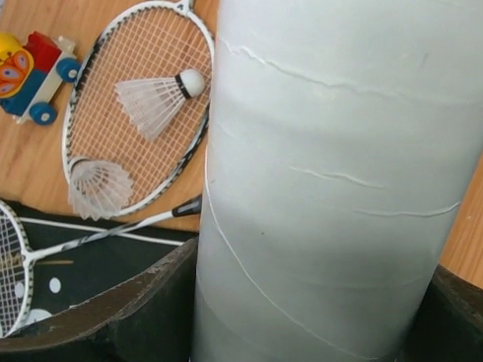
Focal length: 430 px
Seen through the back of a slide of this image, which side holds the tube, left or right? Left
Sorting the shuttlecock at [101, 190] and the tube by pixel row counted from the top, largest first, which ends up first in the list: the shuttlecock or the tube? The shuttlecock
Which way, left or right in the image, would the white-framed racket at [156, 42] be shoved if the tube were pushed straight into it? Left
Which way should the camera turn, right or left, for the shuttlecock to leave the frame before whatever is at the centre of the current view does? Right
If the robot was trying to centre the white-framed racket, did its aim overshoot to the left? No
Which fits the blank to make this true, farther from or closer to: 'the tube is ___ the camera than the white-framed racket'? Closer to
